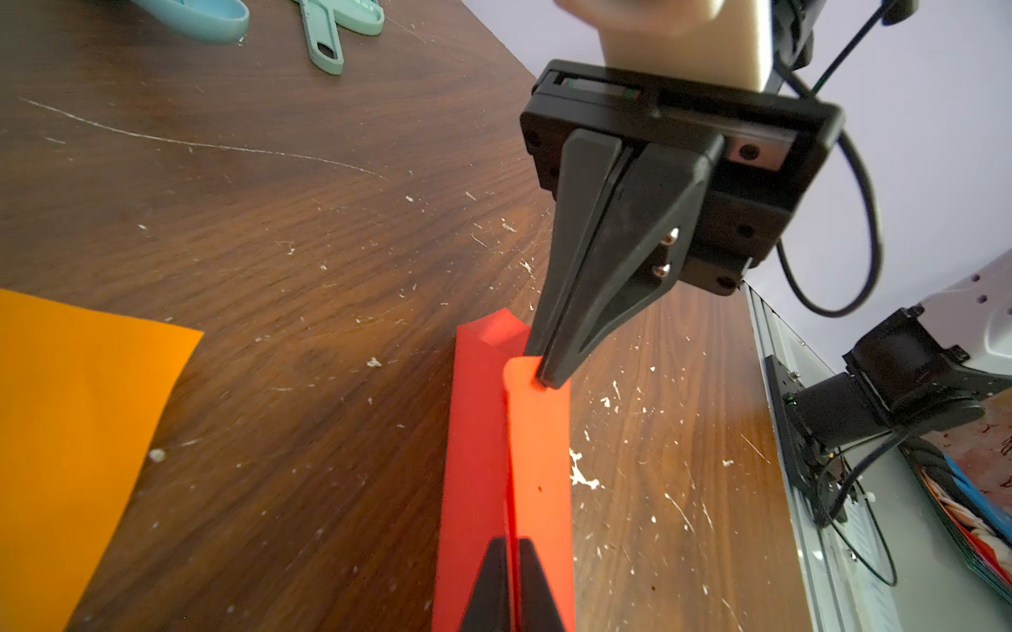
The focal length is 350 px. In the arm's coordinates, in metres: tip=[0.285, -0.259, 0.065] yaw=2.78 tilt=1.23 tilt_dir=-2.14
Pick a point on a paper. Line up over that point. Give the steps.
Paper: pixel (89, 367)
Spot straight below the gripper: (449, 571)
Gap right in the picture ≈ -0.118 m
Gap up in the picture ≈ 0.040 m
Picture right, in the arm's axes = (cos(yaw), sin(yaw)) = (cos(2.78), sin(2.78)) = (-0.935, 0.354)
Picture up, in the arm's axes = (-sin(yaw), cos(yaw)) = (-0.354, -0.935)
Move = gap right × picture right + gap up × picture up = -0.118 × (-0.935, 0.354) + 0.040 × (-0.354, -0.935) = (0.096, -0.079) m
Target = tip + move = (0.285, -0.259) + (0.096, -0.079) = (0.381, -0.338) m
Length of the move = √(0.096² + (-0.079)²) = 0.124 m
Already lined up (within 0.02 m)? 0.124 ≥ 0.02, so no
